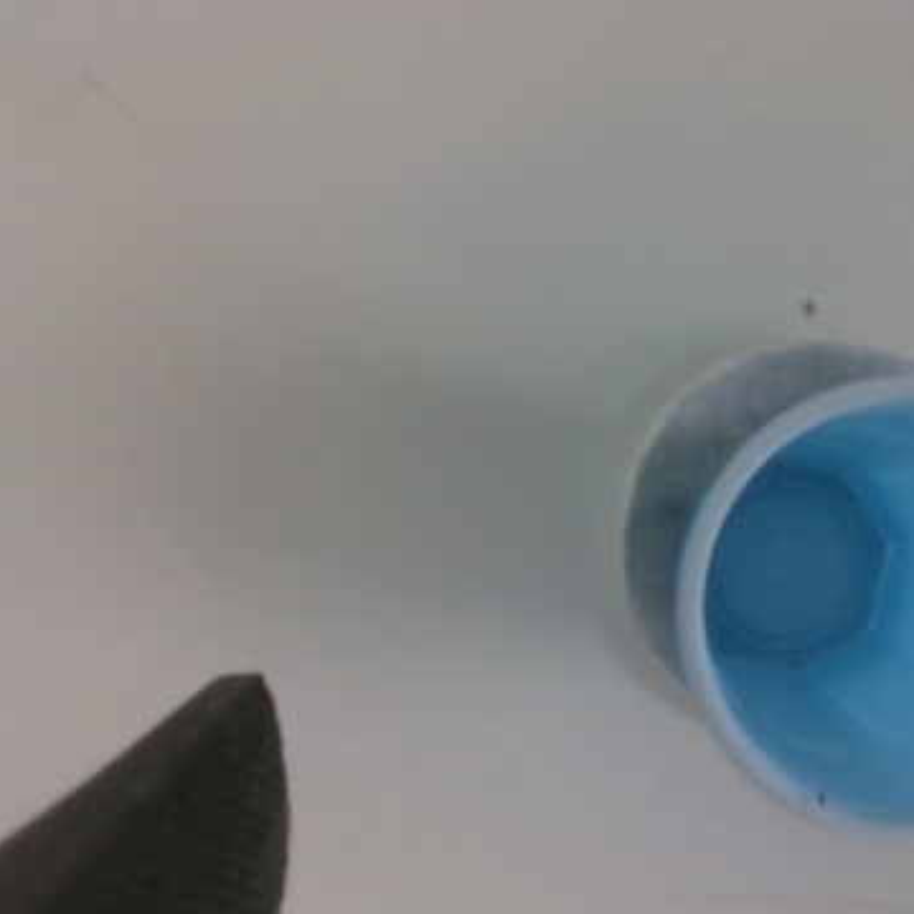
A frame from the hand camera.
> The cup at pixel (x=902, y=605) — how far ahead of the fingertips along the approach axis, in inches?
5.1 inches
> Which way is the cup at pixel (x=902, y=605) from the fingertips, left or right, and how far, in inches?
Right 2.5 inches
